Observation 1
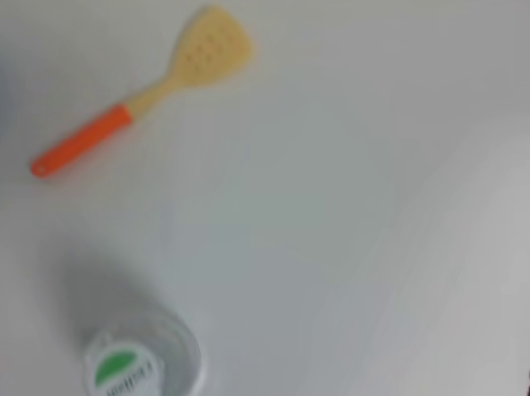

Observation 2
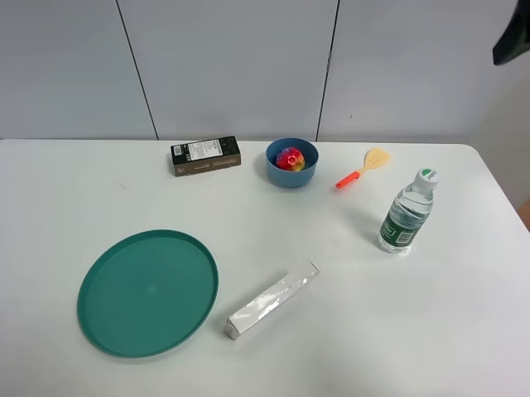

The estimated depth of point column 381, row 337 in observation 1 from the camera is 478 mm.
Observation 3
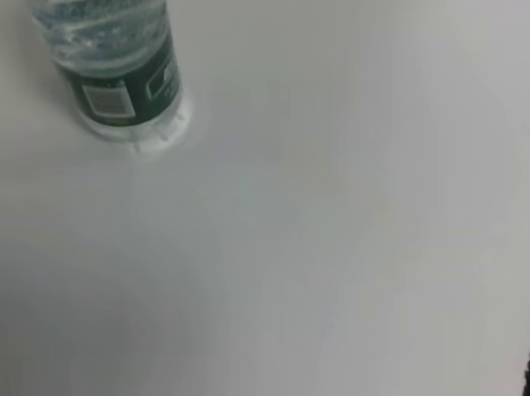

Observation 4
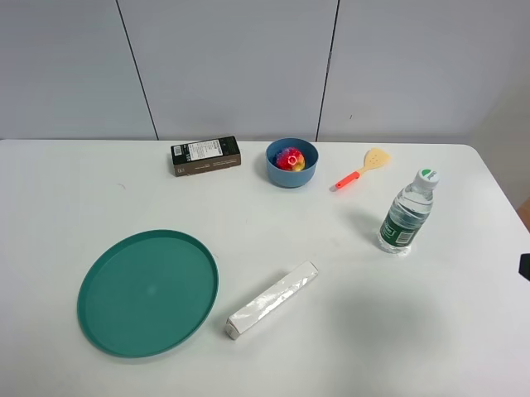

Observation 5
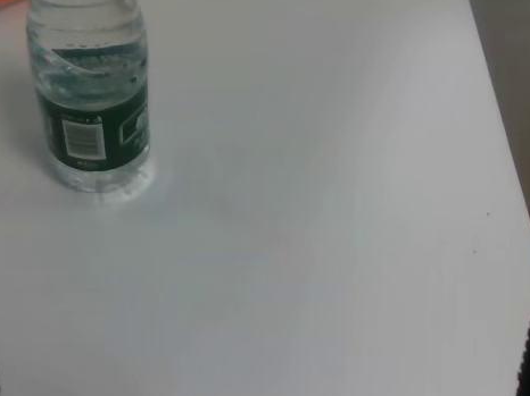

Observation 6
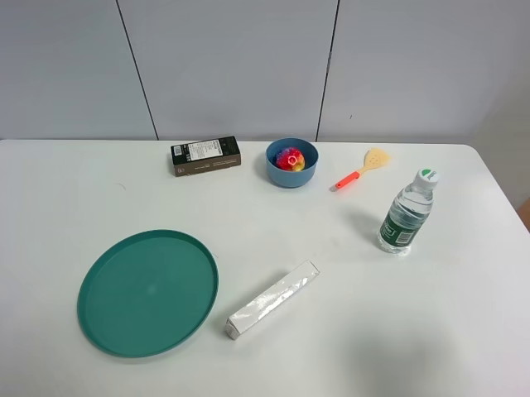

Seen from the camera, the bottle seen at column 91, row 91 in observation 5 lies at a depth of 346 mm.
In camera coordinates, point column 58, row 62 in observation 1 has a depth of 499 mm.
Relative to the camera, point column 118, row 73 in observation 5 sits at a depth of 344 mm.
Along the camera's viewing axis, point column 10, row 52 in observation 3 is 408 mm out.
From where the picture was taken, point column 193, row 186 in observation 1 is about 489 mm away.
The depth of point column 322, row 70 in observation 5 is 508 mm.
